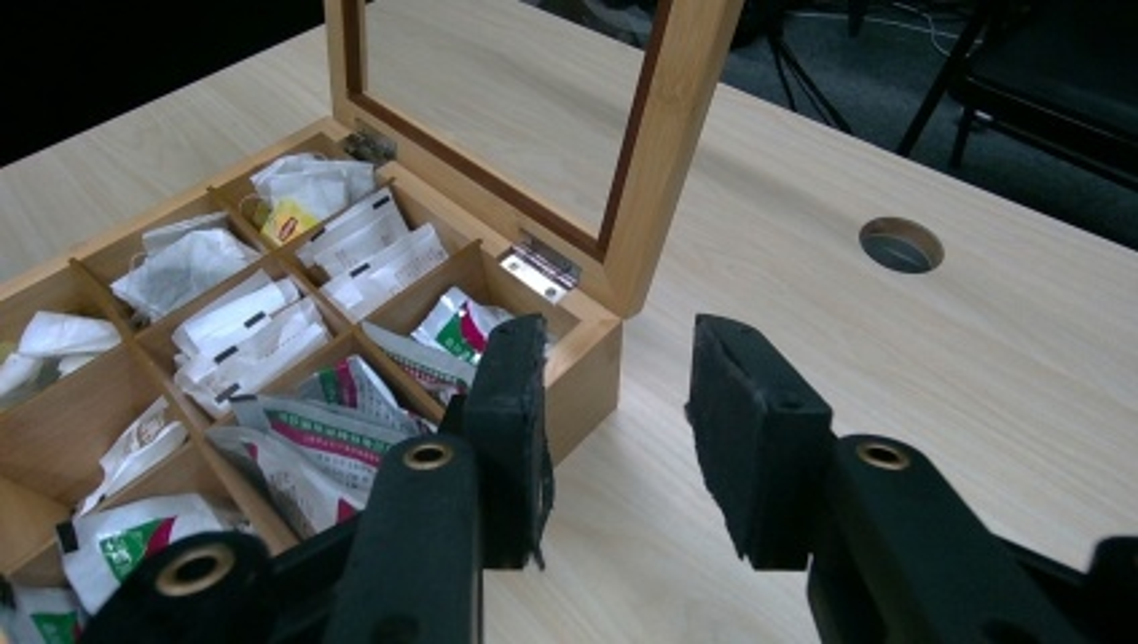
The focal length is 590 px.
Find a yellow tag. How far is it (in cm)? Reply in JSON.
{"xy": [291, 221], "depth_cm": 30.6}
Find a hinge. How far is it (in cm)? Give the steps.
Position in the image: (535, 261)
Endpoints: (529, 286), (554, 252)
Apparent size = √((554 − 529)² + (286 − 252)²) = 42 px
Physical size ≈ 2.0 cm
Depth = focal length × physical size ÷ apparent size = 590 × 2.0 ÷ 42 = 28.1 cm
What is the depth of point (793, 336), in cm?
32.7
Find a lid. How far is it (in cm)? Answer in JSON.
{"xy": [479, 79], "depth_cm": 27.7}
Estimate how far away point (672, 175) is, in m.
0.207
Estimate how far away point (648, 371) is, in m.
0.317
